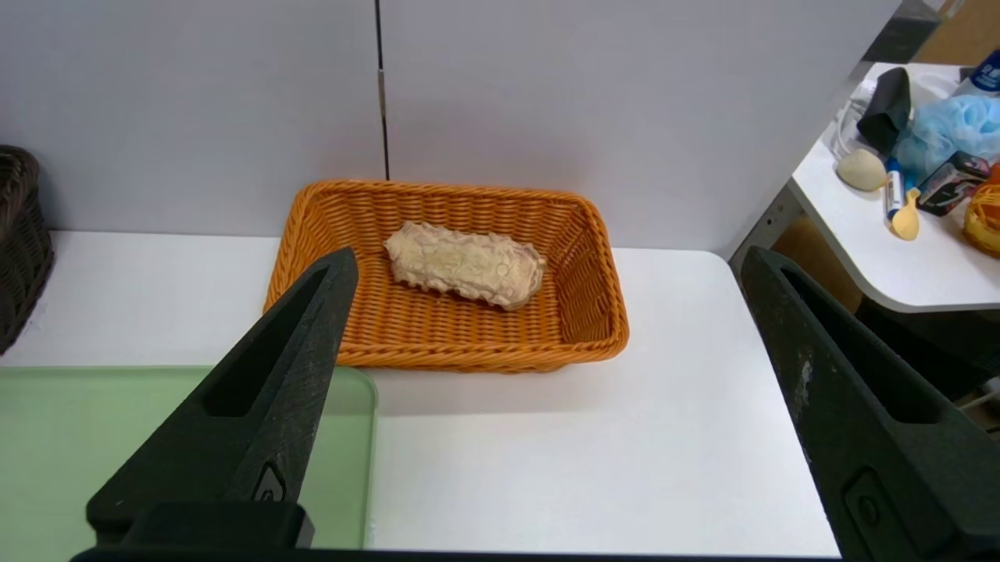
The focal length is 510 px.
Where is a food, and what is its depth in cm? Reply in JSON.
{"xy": [480, 266], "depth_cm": 48.7}
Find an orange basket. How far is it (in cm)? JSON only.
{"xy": [432, 330], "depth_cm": 49.2}
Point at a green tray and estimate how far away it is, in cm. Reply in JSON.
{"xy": [81, 412], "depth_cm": 41.0}
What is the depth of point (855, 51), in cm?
43.2
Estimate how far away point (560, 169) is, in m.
0.507
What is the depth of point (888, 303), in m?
0.618
